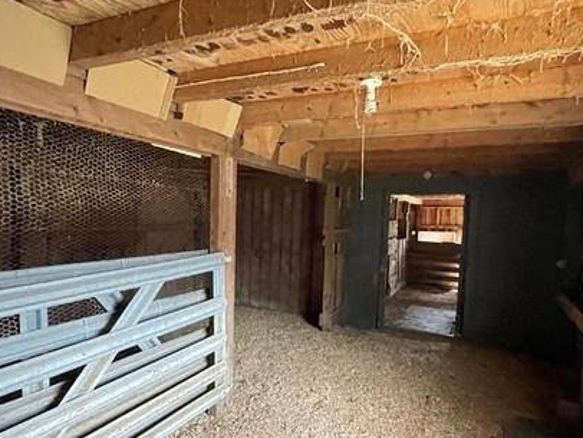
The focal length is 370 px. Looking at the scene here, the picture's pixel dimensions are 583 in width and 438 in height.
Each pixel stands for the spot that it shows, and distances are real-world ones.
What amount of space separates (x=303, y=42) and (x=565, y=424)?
2645 mm

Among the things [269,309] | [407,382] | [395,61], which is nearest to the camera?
[395,61]

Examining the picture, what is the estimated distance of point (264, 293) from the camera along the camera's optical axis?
485 centimetres

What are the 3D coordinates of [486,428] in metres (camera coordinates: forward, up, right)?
(2.08, -1.28, 1.19)

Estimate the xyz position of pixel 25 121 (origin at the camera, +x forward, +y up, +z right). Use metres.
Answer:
(1.48, 0.35, -0.98)

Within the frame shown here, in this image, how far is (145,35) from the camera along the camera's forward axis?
122cm

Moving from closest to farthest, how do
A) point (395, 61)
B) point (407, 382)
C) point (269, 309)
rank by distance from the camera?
point (395, 61) < point (407, 382) < point (269, 309)

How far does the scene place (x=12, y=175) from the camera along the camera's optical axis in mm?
1416

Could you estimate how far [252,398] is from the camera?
97.8 inches

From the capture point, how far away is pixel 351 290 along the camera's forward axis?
441 centimetres

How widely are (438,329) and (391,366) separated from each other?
4.97 feet

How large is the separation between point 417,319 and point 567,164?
8.27 feet

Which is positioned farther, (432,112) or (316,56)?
(432,112)

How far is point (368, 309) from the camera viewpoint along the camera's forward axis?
4.31 metres

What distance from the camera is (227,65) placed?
64.8 inches

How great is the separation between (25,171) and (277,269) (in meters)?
3.49

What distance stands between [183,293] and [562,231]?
3.51m

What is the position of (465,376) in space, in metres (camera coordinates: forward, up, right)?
(2.84, -1.30, 1.44)

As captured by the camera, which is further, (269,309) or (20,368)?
(269,309)

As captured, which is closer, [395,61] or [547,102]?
[395,61]

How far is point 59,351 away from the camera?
56.0 inches

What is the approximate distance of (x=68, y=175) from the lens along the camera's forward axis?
5.24ft

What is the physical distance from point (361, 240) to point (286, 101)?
2589 millimetres
